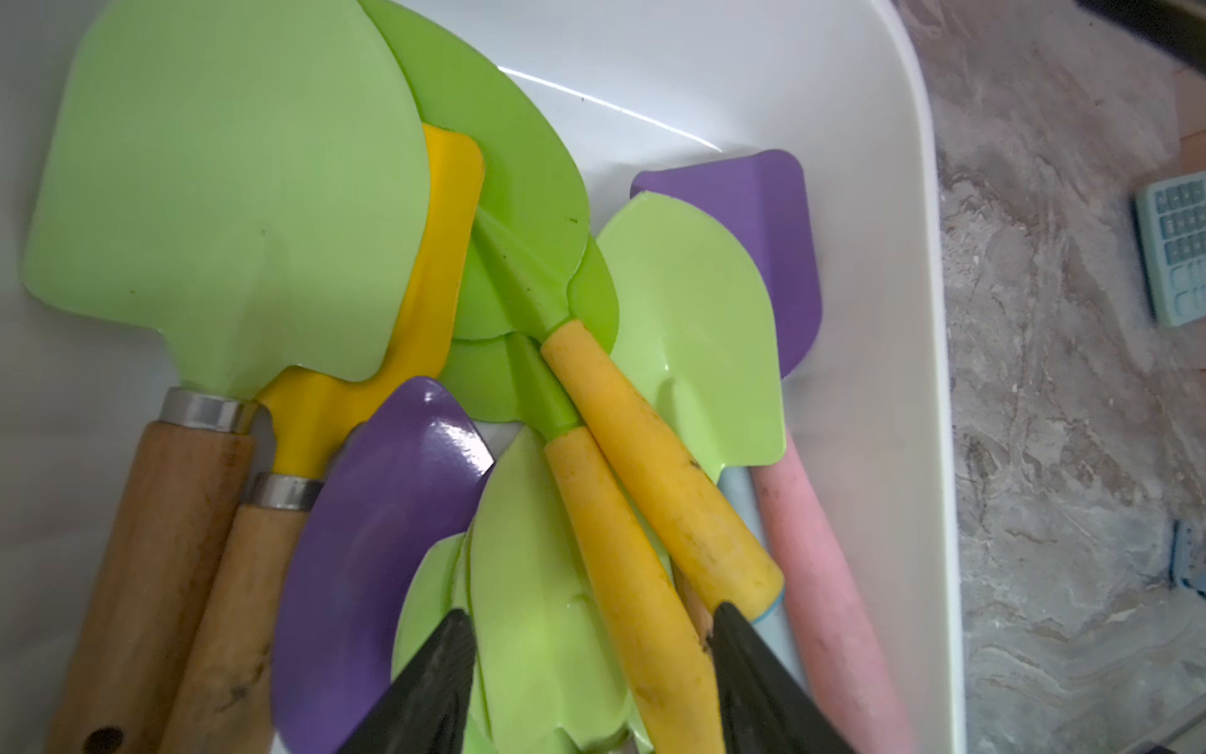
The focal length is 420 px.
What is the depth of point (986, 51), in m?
0.289
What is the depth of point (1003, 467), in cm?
27.2
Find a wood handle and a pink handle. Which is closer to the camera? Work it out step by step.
Wood handle: pixel (186, 480), depth ≈ 10.0 cm
Pink handle: pixel (852, 684), depth ≈ 12.8 cm
Comparison: 10.0 < 12.8
Closer: wood handle
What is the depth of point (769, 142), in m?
0.174
